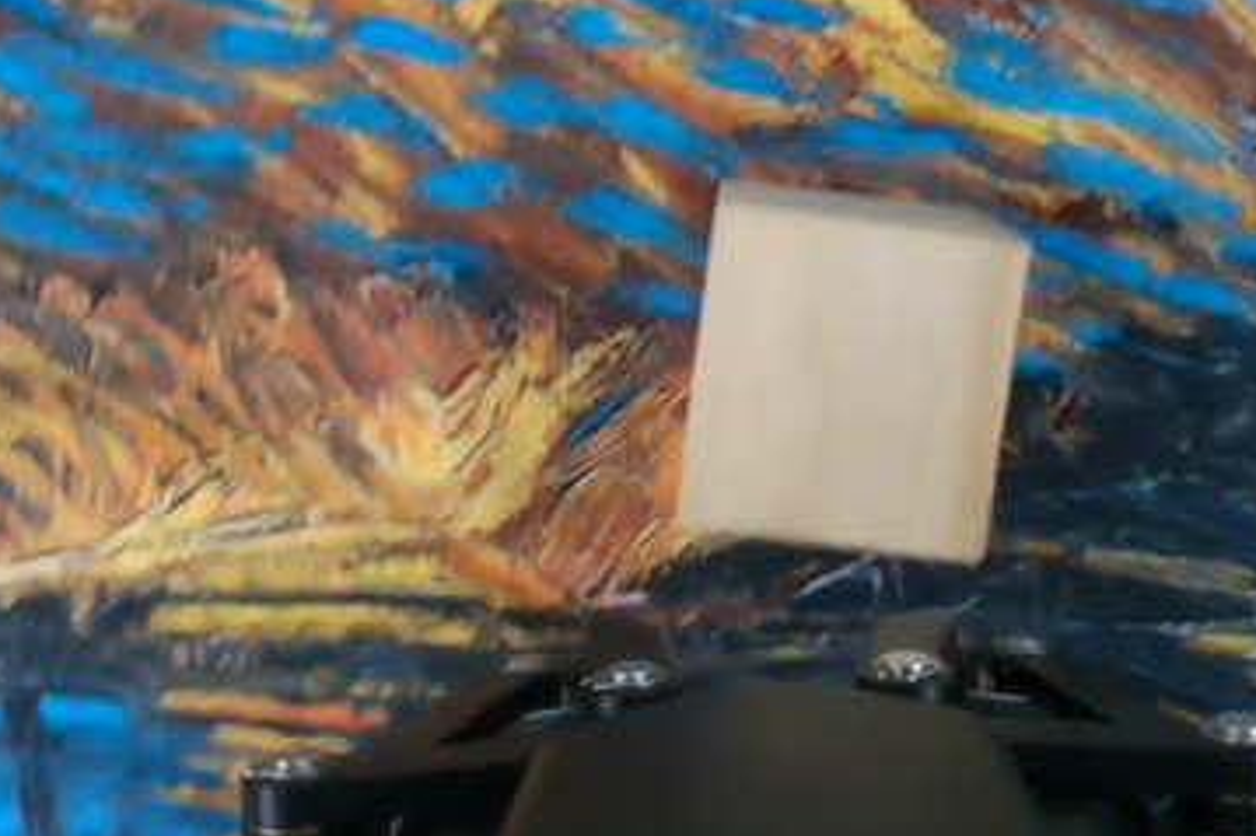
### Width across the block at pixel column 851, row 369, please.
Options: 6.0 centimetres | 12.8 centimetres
6.0 centimetres

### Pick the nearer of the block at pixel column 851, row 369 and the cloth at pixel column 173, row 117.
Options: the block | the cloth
the block

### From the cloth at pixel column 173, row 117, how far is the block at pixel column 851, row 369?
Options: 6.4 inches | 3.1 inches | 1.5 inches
6.4 inches

